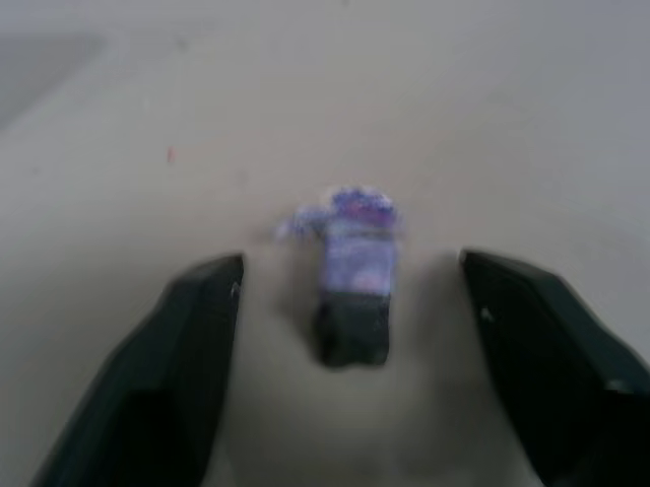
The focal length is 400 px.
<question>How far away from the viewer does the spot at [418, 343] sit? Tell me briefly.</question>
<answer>Its depth is about 9.3 cm.</answer>
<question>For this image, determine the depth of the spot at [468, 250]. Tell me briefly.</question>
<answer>Maybe 9.4 cm.</answer>
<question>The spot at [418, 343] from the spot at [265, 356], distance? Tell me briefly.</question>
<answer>Roughly 3.5 cm.</answer>
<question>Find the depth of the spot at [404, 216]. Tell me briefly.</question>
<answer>That's 10.9 cm.</answer>
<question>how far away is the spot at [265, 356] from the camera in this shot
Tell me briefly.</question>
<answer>It's about 9.1 cm away.</answer>
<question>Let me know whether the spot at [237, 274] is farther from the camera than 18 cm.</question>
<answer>No.</answer>
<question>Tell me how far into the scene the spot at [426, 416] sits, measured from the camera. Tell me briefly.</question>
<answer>Estimated at 8.4 cm.</answer>
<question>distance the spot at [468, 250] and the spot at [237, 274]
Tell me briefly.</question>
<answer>Looks like 5.5 cm.</answer>
